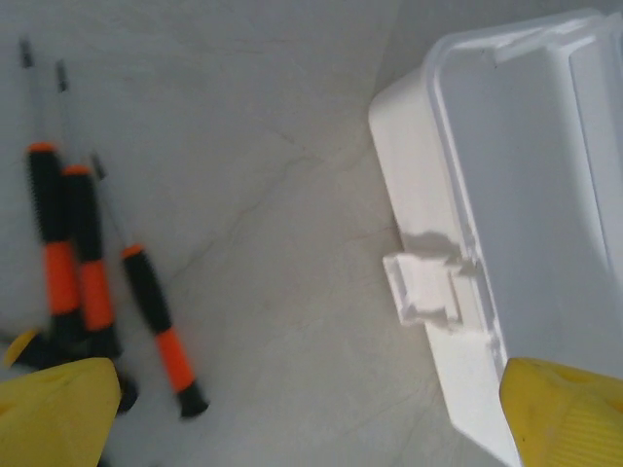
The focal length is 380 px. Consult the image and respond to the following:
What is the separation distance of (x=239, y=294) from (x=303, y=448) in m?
0.11

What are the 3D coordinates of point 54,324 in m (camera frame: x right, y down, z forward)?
(-0.118, 0.042, 0.177)

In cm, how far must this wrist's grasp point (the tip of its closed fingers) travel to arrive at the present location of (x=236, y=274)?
13.4

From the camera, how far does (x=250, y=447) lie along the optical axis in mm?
225

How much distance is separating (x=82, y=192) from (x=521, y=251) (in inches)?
11.98

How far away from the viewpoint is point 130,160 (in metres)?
0.20

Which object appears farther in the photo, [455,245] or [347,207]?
[347,207]

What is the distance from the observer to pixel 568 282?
1.062ft

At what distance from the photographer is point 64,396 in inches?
2.93

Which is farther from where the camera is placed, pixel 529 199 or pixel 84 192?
pixel 529 199

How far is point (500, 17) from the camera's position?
29.3 cm

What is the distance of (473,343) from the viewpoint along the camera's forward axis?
22.1 cm

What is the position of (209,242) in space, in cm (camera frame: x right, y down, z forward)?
(-5.4, 0.4, 21.4)

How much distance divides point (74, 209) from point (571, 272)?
36.9cm

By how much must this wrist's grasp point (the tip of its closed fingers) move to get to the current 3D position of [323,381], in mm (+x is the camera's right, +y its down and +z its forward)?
(10, 58, 150)

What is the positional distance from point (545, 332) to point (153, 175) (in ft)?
1.06

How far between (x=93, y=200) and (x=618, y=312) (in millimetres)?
382

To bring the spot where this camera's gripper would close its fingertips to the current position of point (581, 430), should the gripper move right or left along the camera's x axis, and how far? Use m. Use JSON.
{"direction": "right", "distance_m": 0.049}

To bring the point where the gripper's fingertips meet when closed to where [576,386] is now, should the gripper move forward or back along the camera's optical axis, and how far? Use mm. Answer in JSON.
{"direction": "back", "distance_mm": 19}

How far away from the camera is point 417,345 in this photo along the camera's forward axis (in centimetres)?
27.0

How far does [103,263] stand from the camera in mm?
192

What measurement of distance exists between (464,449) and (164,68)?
33.1 centimetres

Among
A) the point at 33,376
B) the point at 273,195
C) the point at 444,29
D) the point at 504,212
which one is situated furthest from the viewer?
the point at 504,212

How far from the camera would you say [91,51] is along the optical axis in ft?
0.62

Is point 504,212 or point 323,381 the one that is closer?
point 323,381

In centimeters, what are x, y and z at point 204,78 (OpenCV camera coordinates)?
(-5.6, -8.7, 21.1)

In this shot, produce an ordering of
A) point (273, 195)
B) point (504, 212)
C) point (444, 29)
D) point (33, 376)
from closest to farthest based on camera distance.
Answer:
1. point (33, 376)
2. point (273, 195)
3. point (444, 29)
4. point (504, 212)
